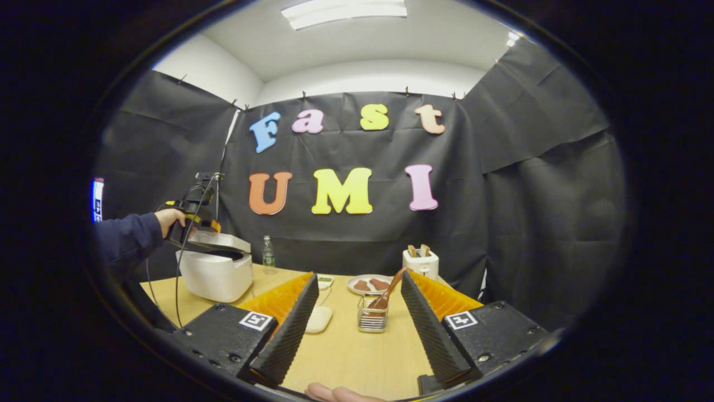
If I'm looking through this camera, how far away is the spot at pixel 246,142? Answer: ~40 inches.
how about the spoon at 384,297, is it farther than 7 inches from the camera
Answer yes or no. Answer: Yes.
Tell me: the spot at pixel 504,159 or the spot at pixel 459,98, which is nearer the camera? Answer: The spot at pixel 504,159.
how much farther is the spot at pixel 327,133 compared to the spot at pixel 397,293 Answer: ~20 inches.
